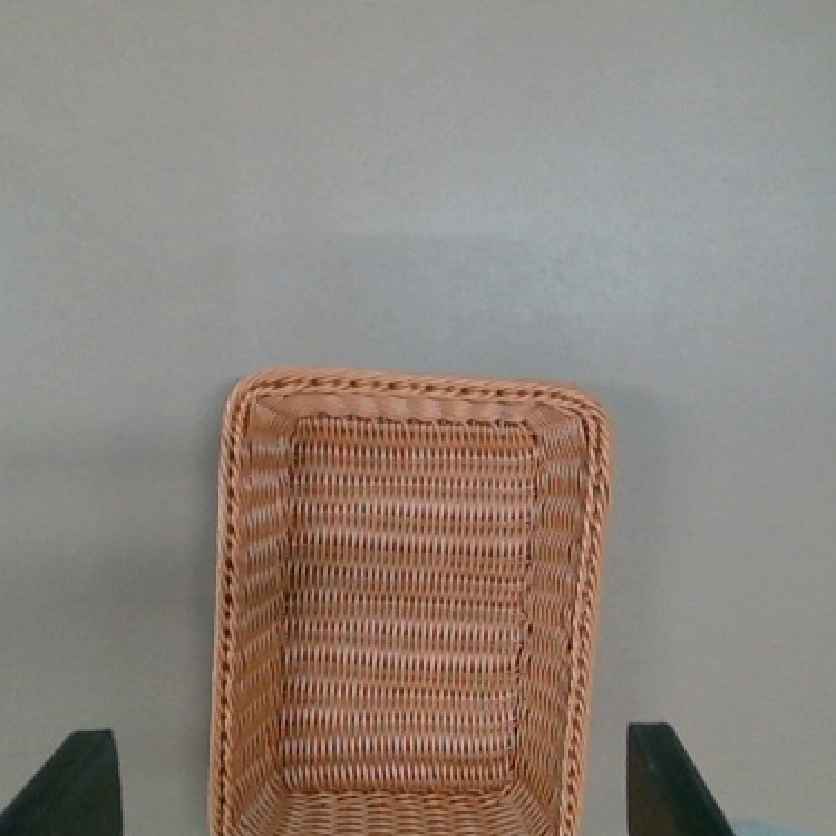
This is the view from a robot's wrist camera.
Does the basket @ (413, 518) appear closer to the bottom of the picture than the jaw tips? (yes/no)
No
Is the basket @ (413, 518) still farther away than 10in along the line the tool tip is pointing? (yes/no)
Yes
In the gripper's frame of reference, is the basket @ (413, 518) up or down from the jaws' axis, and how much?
Down by 2.1in
